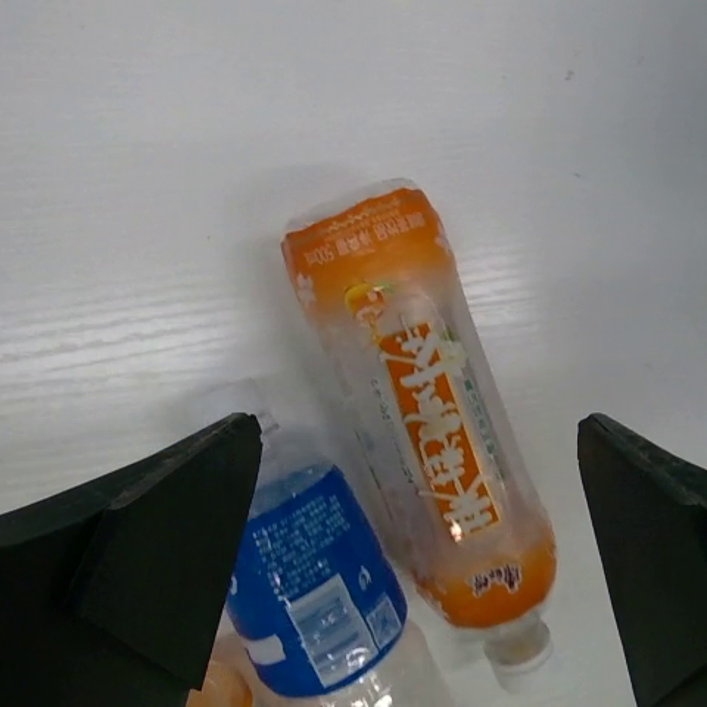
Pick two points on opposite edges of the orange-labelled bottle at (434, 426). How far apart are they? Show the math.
Real span ~ 21.2 cm
Edges: (344, 198), (531, 669)
Span in pixels = sqrt((531 - 344)**2 + (669 - 198)**2) = 507 px
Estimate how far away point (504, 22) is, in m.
0.282
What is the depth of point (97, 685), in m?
0.083
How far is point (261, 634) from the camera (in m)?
0.200
